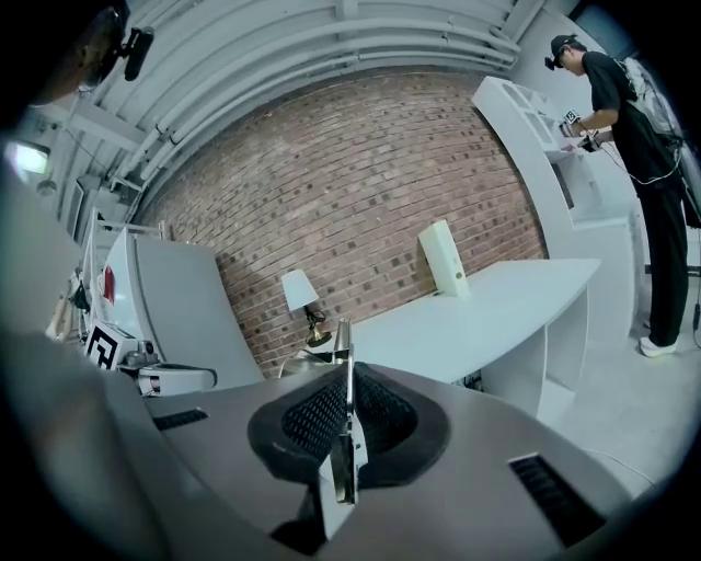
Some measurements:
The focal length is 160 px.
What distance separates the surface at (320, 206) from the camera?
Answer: 87.4 centimeters or so.
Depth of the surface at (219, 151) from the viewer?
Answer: About 87.9 centimeters.
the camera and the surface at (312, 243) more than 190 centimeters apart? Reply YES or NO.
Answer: NO.
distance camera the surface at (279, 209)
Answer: Around 88.3 centimeters.
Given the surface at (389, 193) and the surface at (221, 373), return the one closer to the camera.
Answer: The surface at (221, 373) is nearer the lens.
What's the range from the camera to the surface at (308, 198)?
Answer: Roughly 87.4 centimeters from the viewpoint.
